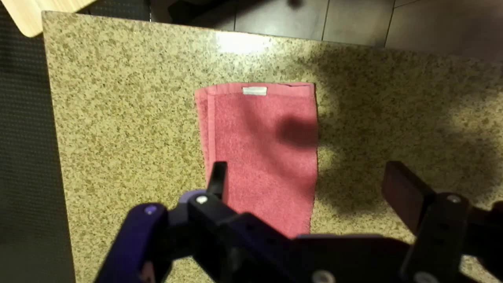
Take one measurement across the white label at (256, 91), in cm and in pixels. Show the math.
True span ≈ 2.9 cm
Edges: (242, 91), (266, 91)
Span in pixels = 266 - 242 = 24 px
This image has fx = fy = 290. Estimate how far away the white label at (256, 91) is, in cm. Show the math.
Depth = focal length × true span / span in pixels = 290 × 2.9 / 24 = 35.0 cm
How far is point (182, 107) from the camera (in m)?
0.374
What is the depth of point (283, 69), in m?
0.344
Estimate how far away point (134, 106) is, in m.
0.382
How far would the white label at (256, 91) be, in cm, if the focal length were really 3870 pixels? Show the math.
Depth = focal length × true span / span in pixels = 3870 × 2.9 / 24 = 467.6 cm
